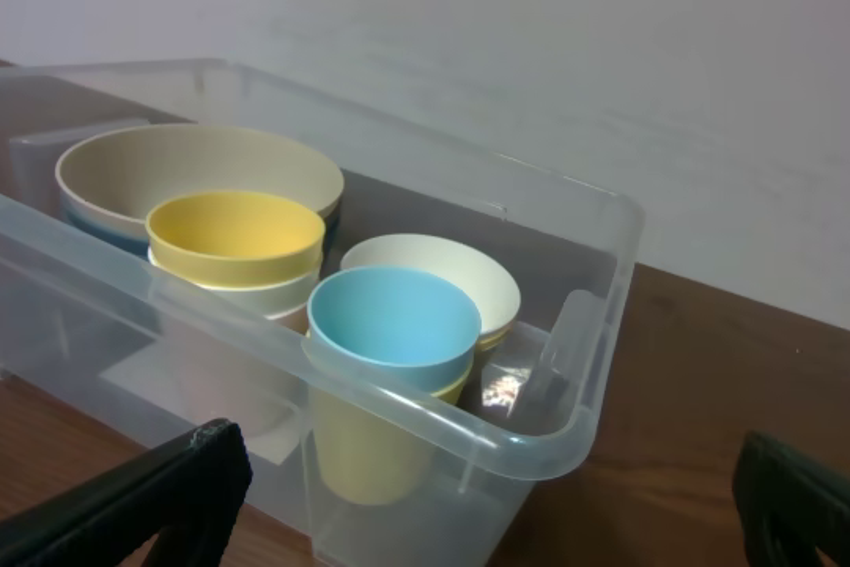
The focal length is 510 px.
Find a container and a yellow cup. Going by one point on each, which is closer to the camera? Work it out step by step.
Container: pixel (81, 304), depth ≈ 21.3 cm
Yellow cup: pixel (373, 457), depth ≈ 17.6 cm
Depths: 17.6 < 21.3
Closer: yellow cup
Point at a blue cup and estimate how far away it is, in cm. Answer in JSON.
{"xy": [395, 317], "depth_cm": 25.1}
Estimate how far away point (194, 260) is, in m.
0.204
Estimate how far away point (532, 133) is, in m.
0.562
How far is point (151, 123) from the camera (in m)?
0.376
